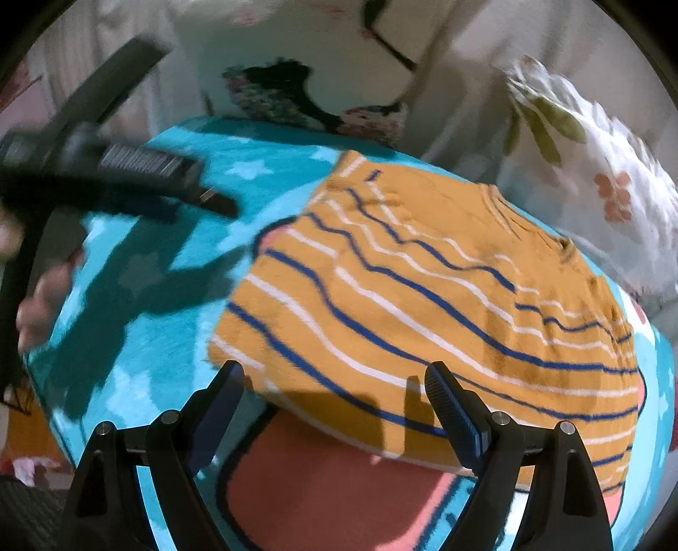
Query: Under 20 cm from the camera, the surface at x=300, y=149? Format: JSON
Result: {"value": false}
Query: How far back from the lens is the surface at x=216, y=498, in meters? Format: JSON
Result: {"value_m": 0.111}
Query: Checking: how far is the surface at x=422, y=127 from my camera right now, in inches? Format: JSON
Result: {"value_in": 12.6}
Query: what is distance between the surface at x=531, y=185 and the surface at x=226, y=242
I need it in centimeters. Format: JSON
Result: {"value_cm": 37.7}
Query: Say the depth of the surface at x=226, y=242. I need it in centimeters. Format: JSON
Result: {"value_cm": 21.7}
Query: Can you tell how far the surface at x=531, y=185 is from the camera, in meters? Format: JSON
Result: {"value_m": 0.255}
